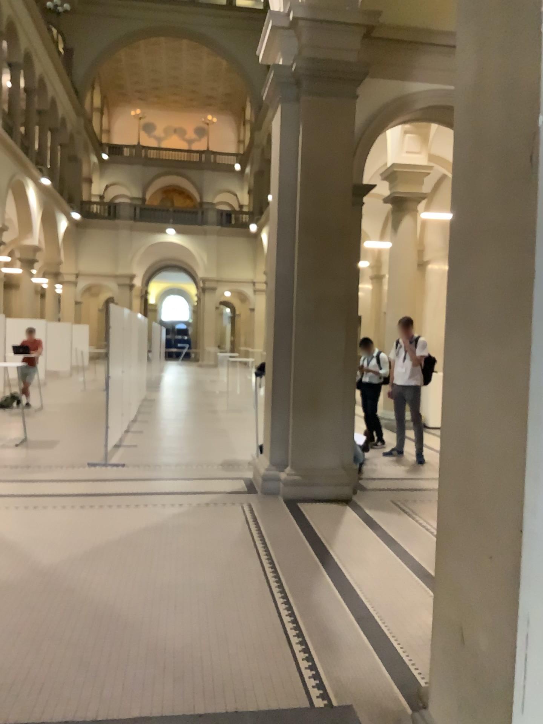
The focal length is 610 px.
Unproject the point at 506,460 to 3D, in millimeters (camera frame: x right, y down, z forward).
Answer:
(640, 290, 1652)

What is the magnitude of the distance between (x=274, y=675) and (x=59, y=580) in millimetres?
1663

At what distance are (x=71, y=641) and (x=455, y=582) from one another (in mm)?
2049

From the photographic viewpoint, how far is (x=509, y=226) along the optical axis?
5.48 feet

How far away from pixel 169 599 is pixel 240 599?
1.35 feet

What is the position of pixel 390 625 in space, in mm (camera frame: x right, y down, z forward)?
(652, 1472, 3309)

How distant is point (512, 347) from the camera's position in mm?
1671

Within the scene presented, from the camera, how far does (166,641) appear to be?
3.06 meters

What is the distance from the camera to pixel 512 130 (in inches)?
64.8

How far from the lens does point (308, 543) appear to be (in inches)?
182

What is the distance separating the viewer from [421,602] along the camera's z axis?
362 centimetres

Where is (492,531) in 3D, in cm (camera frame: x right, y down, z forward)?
(62, 49, 170)

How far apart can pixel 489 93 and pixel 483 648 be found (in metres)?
1.60

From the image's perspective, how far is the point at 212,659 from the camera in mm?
2902

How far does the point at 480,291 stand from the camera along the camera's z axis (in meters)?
1.81

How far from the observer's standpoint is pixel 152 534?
15.4 ft
